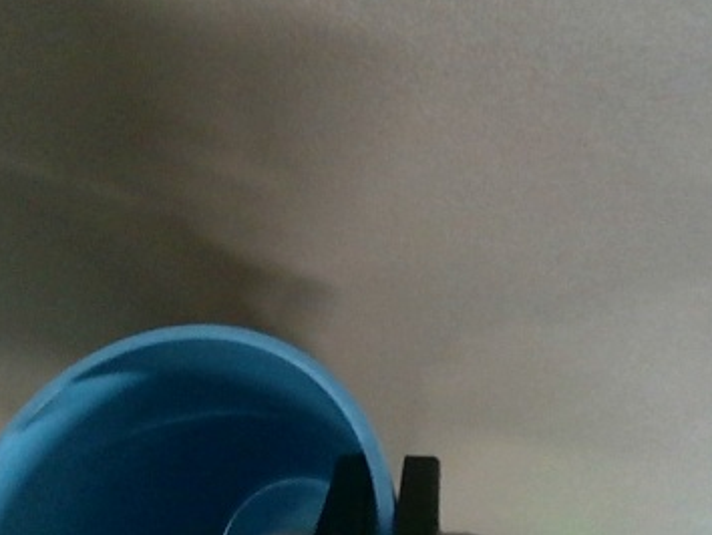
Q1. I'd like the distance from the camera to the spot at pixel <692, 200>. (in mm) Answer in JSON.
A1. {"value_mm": 169}

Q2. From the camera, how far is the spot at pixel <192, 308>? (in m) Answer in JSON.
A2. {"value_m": 0.182}

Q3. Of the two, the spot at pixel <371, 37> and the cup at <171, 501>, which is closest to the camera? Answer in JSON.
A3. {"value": "spot at pixel <371, 37>"}

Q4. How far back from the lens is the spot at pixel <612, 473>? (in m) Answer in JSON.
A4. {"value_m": 0.280}

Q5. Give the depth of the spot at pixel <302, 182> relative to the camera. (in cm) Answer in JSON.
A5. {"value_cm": 15.5}

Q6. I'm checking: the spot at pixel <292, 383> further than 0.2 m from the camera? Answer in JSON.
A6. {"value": false}

